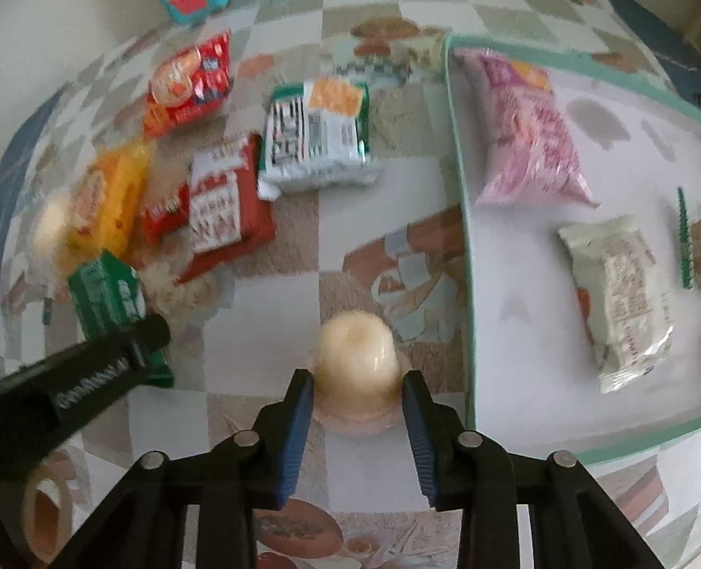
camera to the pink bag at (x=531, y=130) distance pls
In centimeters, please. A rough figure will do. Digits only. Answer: 12
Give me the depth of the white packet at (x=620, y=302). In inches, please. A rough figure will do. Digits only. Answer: 4
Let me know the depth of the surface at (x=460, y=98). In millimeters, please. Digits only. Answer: 162
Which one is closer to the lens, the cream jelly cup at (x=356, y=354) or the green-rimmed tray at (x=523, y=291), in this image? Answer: cream jelly cup
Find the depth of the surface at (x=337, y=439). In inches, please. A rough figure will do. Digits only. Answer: 5
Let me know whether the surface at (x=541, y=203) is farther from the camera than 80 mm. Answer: Yes
